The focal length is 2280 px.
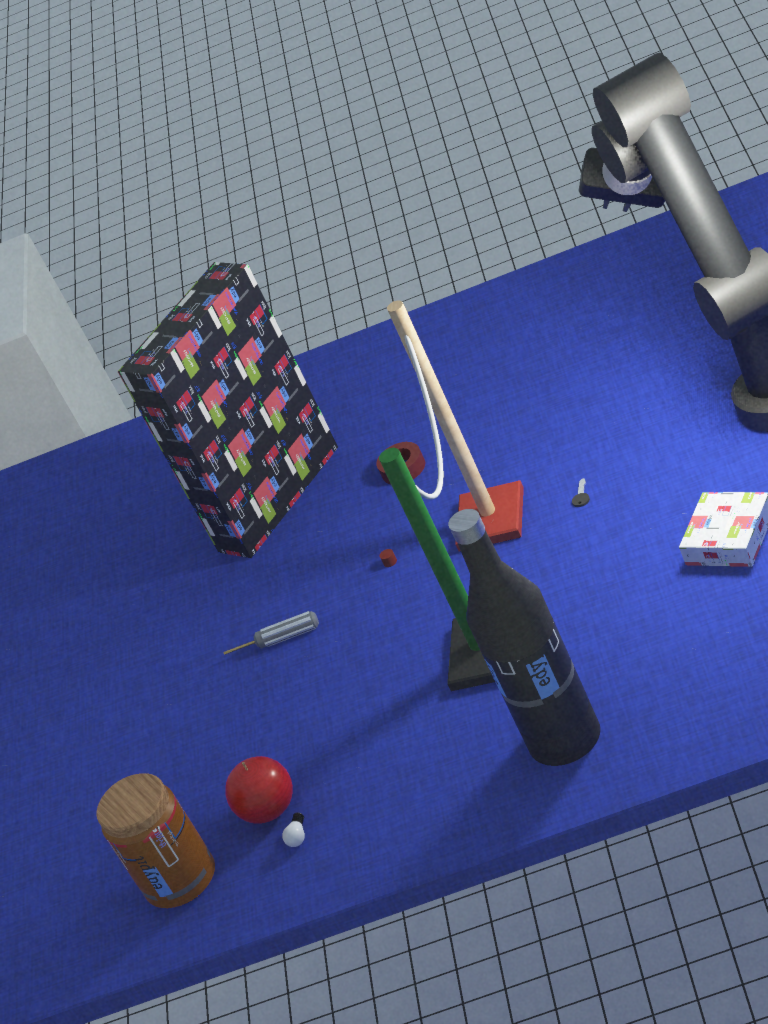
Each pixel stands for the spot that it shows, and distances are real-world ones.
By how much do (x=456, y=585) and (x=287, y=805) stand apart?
0.930 feet

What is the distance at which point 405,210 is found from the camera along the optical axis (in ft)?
15.00

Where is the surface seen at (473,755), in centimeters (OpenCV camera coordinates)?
(9.0, 24.6, 230.4)

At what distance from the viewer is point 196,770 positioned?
244.0cm

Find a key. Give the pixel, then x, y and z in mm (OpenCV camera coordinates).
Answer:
(581, 496), at (220, -17, 2541)

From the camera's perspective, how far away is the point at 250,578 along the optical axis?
2655 mm

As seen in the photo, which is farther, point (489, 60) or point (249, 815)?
point (489, 60)

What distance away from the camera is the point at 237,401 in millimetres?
2630

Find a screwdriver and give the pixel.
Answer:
(282, 631)

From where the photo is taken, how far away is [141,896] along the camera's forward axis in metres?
2.33

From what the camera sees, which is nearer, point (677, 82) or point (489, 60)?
point (677, 82)

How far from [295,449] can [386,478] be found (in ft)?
0.39

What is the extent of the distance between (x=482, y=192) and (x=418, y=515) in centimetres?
233.1

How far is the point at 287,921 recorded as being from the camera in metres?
2.23

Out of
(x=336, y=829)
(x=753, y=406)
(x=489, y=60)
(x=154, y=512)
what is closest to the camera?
(x=336, y=829)

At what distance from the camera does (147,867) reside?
2.25 meters

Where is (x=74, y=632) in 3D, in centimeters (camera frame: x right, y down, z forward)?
(-36.7, 14.3, 270.1)

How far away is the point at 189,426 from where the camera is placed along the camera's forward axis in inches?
101.22

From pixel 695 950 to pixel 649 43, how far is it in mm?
2350
